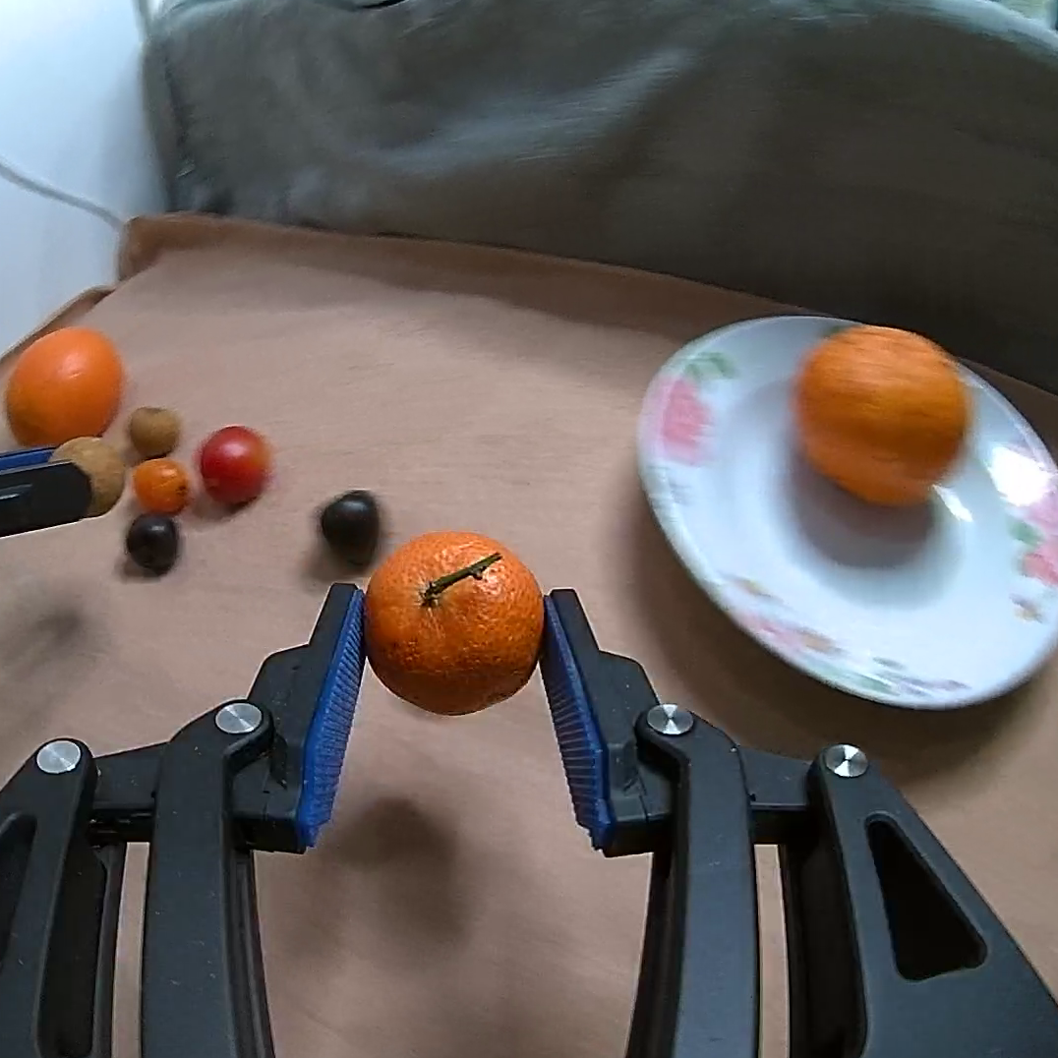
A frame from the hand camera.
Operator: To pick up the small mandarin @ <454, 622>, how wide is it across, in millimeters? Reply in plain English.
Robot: A gripper closing on the small mandarin @ <454, 622> needs an opening of about 33 millimeters.
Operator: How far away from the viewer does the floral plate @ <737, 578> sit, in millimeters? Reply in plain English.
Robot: Relative to the camera, the floral plate @ <737, 578> sits at a depth of 158 millimeters.
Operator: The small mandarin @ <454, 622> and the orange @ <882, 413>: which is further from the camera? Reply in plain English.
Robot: Depth comparison of the small mandarin @ <454, 622> and the orange @ <882, 413>: the farther is the orange.
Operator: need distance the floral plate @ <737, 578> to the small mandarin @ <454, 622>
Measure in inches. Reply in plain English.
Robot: The distance from the floral plate @ <737, 578> to the small mandarin @ <454, 622> is 3.9 inches.
